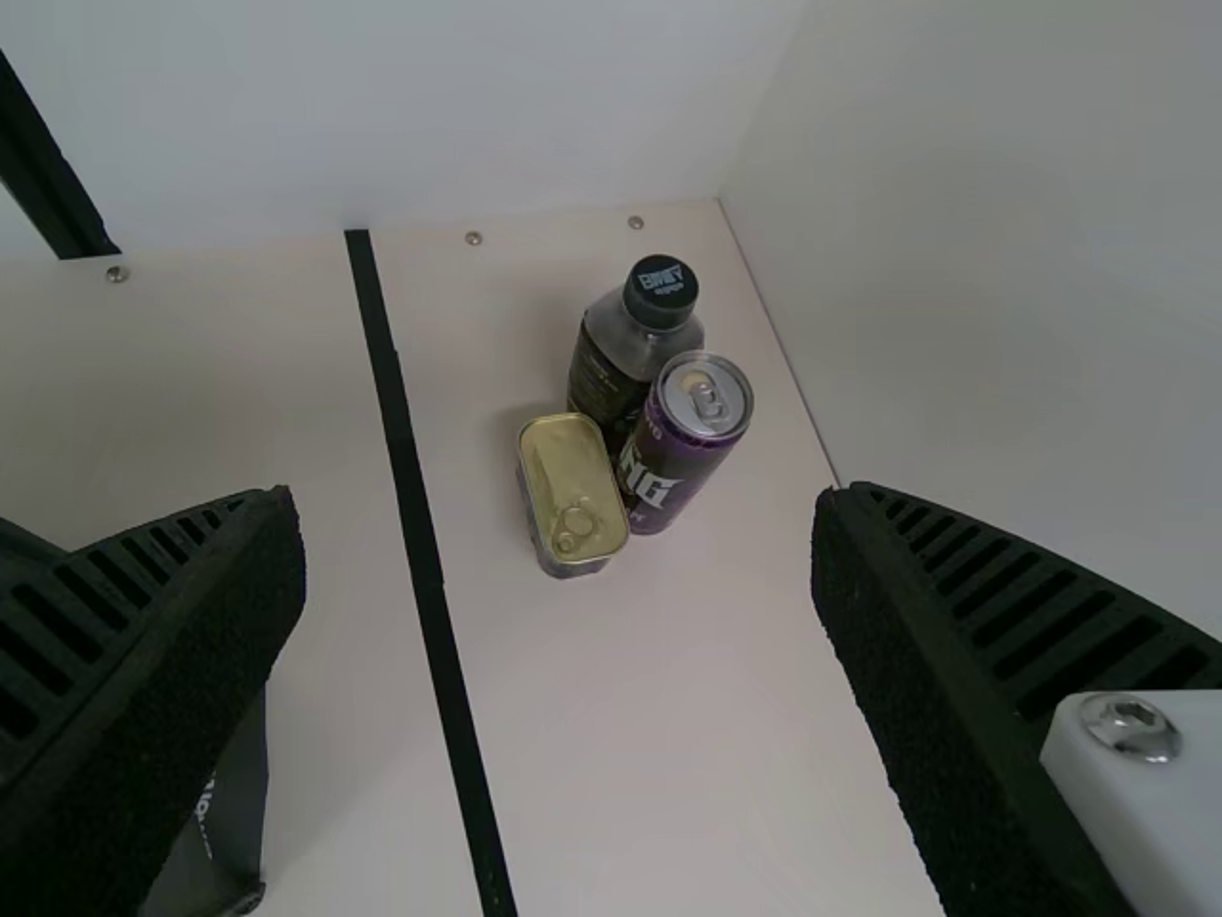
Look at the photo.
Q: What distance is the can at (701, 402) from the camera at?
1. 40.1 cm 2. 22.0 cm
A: 1
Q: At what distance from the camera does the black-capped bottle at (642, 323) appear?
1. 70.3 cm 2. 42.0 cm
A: 2
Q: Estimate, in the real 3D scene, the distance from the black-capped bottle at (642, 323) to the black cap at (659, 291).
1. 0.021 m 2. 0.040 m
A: 1
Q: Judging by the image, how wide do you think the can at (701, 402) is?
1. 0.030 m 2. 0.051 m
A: 2
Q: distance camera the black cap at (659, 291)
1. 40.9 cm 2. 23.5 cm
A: 1
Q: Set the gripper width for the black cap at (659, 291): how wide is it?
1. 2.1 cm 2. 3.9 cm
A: 2
